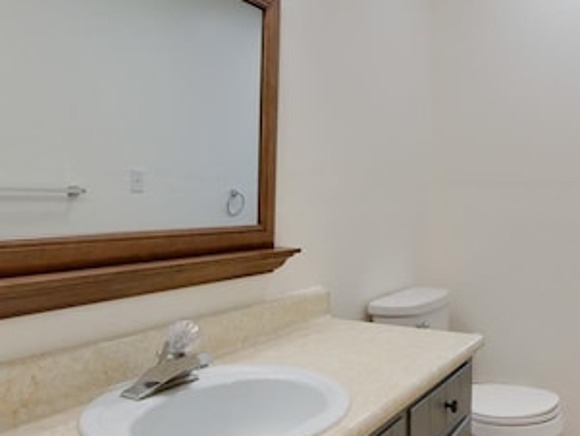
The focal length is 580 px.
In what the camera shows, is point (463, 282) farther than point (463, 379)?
Yes

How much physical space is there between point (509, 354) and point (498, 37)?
1420 mm

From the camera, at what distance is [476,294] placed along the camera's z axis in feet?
8.42

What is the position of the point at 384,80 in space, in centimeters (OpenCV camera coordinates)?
(38, -55, 228)

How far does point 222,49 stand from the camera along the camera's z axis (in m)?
1.56

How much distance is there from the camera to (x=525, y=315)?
8.02 feet

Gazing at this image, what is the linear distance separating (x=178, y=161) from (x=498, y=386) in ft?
5.45

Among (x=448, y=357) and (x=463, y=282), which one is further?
(x=463, y=282)

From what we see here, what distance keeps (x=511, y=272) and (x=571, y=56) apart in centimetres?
97

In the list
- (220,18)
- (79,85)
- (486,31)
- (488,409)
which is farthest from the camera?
(486,31)

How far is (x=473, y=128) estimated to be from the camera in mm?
2553

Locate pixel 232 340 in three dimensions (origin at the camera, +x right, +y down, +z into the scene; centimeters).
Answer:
(-14, 31, 156)

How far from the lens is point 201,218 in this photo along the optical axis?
4.96 ft

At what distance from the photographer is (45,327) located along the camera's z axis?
1211mm

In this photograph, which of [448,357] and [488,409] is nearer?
[448,357]

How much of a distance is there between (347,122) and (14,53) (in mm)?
1152

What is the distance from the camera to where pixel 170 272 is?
1398mm

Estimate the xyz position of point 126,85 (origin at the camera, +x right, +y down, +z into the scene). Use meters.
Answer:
(-0.34, -0.28, 1.34)

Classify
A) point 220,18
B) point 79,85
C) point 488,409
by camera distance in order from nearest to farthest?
point 79,85 → point 220,18 → point 488,409

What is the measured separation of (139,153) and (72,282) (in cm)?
33

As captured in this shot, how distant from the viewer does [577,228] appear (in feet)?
7.53

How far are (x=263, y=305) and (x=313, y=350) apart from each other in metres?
0.21

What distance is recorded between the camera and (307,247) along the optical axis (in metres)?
1.89
